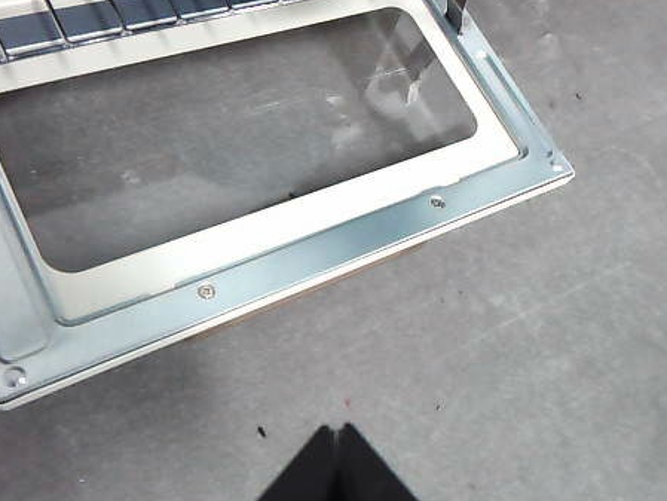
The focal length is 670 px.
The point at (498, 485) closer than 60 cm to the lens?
Yes.
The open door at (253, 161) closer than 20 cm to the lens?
No.
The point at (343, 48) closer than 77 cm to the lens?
Yes.
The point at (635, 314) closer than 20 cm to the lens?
No.
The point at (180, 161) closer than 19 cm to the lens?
No.
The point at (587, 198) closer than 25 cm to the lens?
No.
